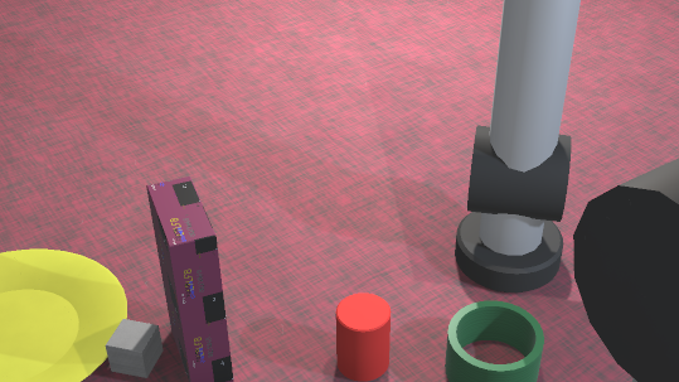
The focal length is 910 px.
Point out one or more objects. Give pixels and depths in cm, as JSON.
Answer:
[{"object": "box", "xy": [192, 283], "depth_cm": 79.2}, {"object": "cylinder", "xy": [363, 337], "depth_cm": 83.9}]

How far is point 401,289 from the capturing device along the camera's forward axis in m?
0.978

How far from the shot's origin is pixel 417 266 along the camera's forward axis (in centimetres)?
100.7

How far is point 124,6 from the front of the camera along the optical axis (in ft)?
4.959

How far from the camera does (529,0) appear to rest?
0.790m

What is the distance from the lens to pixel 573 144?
119.4 centimetres

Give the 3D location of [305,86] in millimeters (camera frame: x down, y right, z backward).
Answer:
(-149, -47, -1314)

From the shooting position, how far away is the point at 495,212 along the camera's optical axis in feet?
3.073

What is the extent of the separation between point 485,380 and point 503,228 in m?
0.182

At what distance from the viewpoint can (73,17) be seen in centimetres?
148.3

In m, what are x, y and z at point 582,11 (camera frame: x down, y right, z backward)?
(-0.301, 0.408, -1.505)

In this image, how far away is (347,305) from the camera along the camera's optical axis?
0.861 meters
